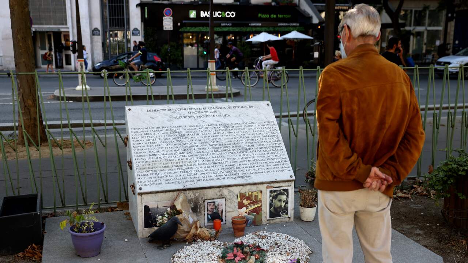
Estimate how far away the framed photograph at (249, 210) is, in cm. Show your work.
Edges: (249, 191), (249, 226)
True size ≈ 35.9 cm
Apparent size = 226 - 191 = 35 px
Focal length ≈ 440 px
Depth = focal length · true size / apparent size = 440 · 35.9 / 35 = 451.3 cm
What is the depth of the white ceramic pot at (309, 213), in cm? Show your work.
Edges: (299, 210), (316, 210)
True size ≈ 18.3 cm
Apparent size = 316 - 299 = 17 px
Depth = focal length · true size / apparent size = 440 · 18.3 / 17 = 473.6 cm
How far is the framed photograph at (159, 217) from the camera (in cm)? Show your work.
Edges: (143, 214), (181, 213)
True size ≈ 35.9 cm
Apparent size = √((181 - 143)² + (214 - 213)²) = 38 px
Depth = focal length · true size / apparent size = 440 · 35.9 / 38 = 415.7 cm
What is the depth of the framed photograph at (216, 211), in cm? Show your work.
Edges: (211, 199), (211, 224)
True size ≈ 25.4 cm
Apparent size = 224 - 199 = 25 px
Depth = focal length · true size / apparent size = 440 · 25.4 / 25 = 447.0 cm
